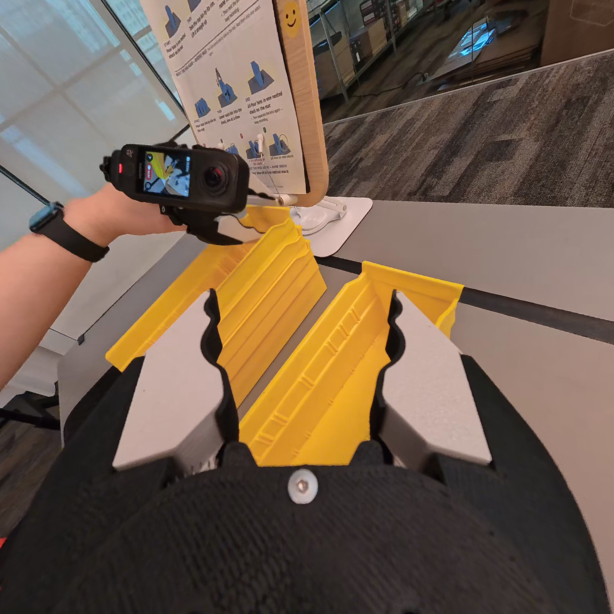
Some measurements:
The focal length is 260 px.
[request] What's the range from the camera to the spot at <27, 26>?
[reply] 190.4 cm.
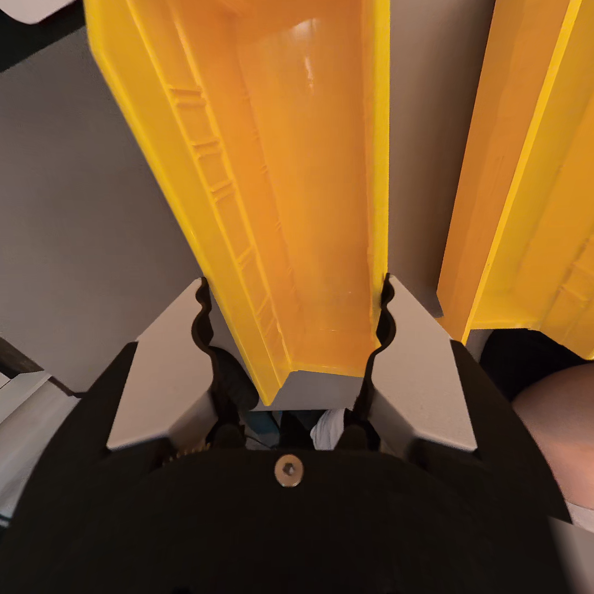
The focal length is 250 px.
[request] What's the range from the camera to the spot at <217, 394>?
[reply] 7.5 cm.
